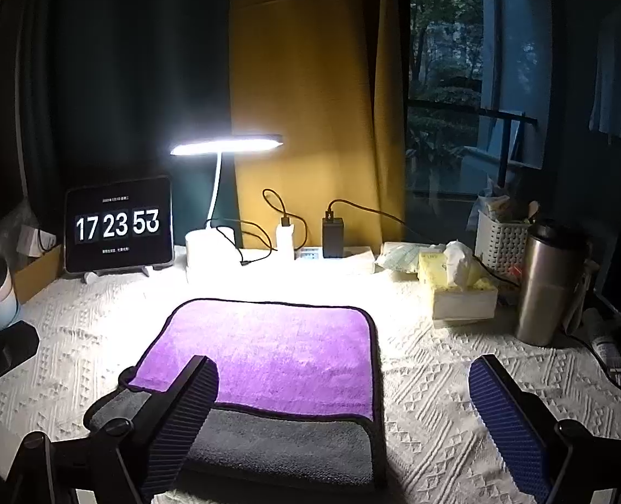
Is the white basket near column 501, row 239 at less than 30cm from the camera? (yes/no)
no
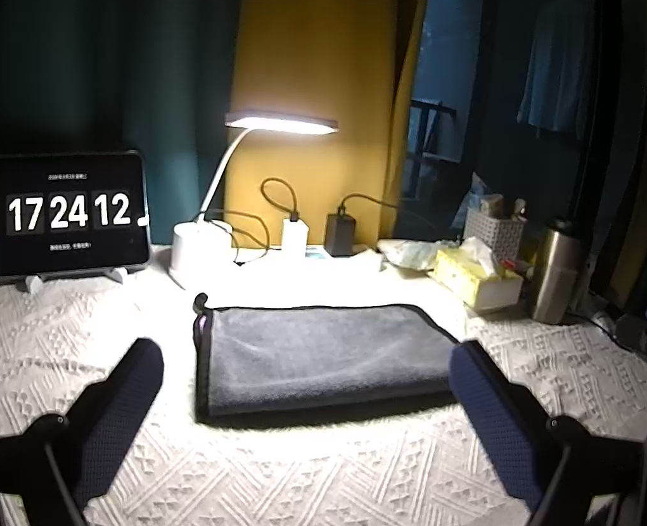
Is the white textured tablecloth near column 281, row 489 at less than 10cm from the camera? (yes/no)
no
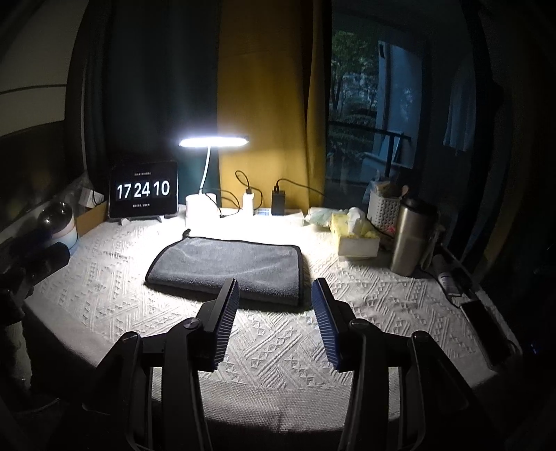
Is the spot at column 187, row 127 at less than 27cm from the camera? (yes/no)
no
